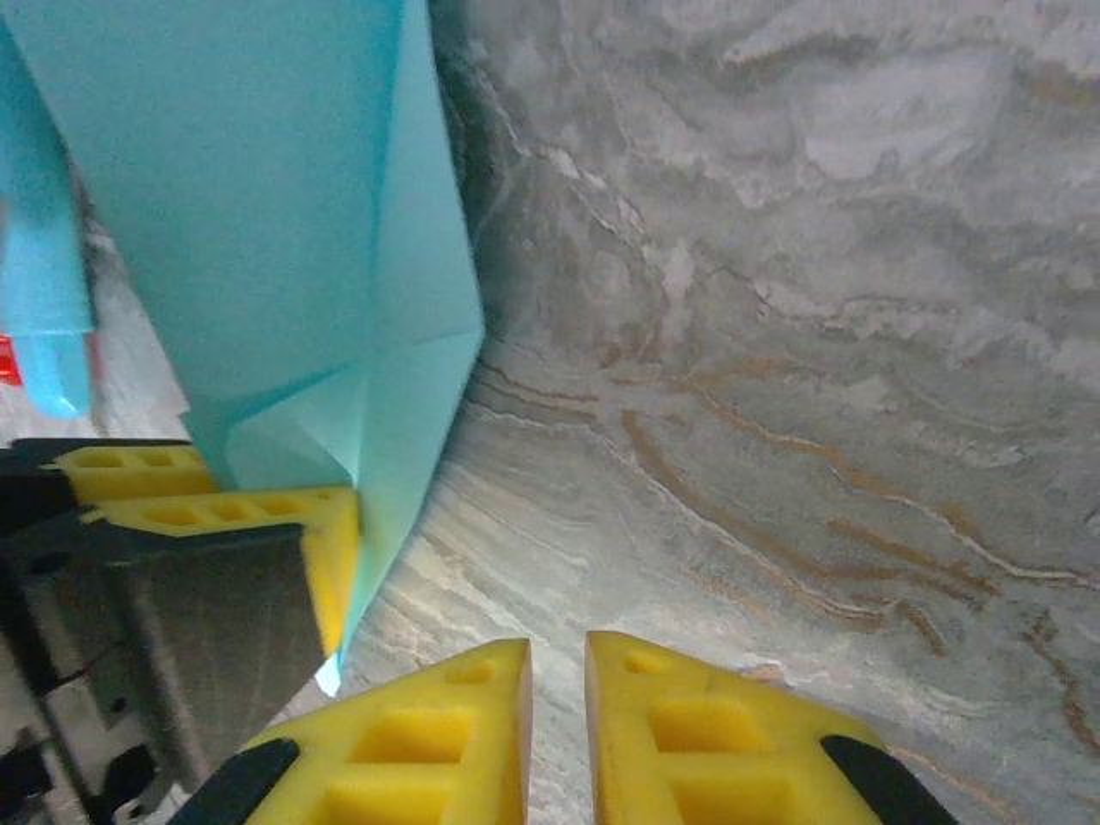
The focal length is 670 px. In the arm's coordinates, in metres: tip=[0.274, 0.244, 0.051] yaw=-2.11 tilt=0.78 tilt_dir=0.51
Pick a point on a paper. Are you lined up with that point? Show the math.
Paper: pixel (268, 291)
Where the gripper would land, going straight down: (685, 596)
Offset right in the image ≈ -0.082 m
Offset up in the image ≈ 0.058 m
Image right, in the arm's axes = (cos(yaw), sin(yaw)) = (cos(-2.11), sin(-2.11)) = (-0.513, -0.858)
Image up, in the arm's axes = (-sin(yaw), cos(yaw)) = (0.858, -0.513)
Move = offset right × image right + offset up × image up = -0.082 × (-0.513, -0.858) + 0.058 × (0.858, -0.513) = (0.092, 0.041) m
Target = tip + move = (0.274, 0.244) + (0.092, 0.041) = (0.366, 0.285) m
Length of the move = √(0.092² + 0.041²) = 0.101 m
Lined up (within 0.02 m)? 0.101 ≥ 0.02, so no
